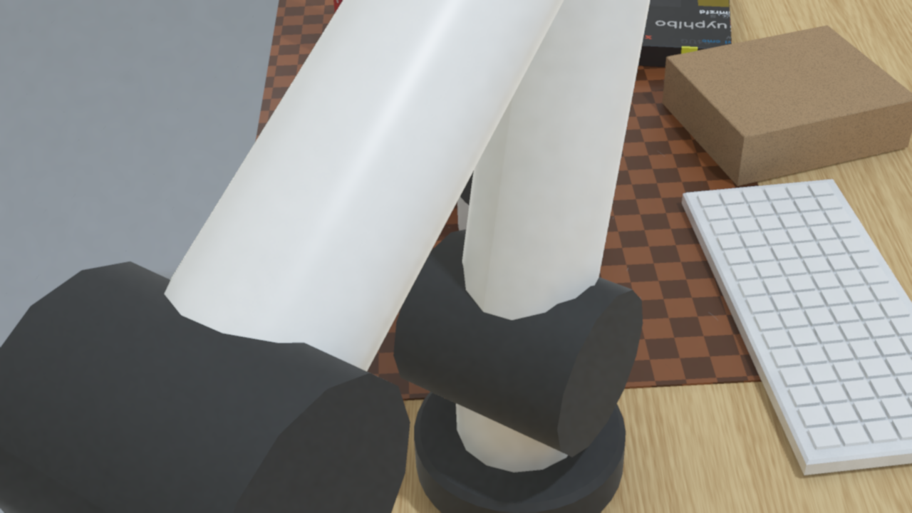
relative depth the point at (828, 183) wrt the point at (593, 239): 13.3 inches
relative depth the box @ (786, 104) wrt the keyboard @ (815, 318): 6.5 inches
relative depth the point at (117, 189) wrt the point at (883, 283): 55.4 inches
relative depth the point at (856, 222) wrt the point at (434, 412): 7.0 inches
Euclidean the box @ (786, 104)–the keyboard @ (815, 318): 9.6 inches
distance between the point at (593, 239) and the point at (883, 283): 13.4 inches
depth at the point at (174, 265): 82.7 inches
straight-line distance the point at (117, 189) to the point at (174, 265): 11.3 inches
